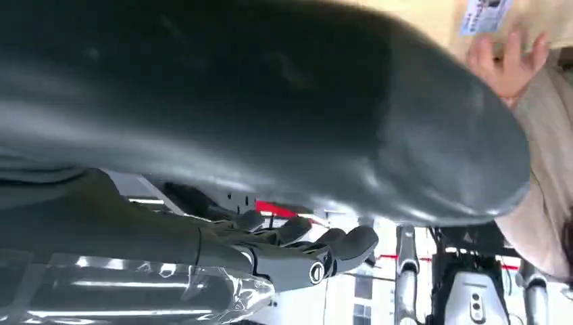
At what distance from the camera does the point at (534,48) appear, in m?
0.451 m

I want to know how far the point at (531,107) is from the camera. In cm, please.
62.7 cm

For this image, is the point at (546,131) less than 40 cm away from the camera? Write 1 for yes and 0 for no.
0

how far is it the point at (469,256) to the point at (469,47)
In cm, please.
147.0 cm

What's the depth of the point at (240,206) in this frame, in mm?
1006 mm

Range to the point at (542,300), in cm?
139.5 cm

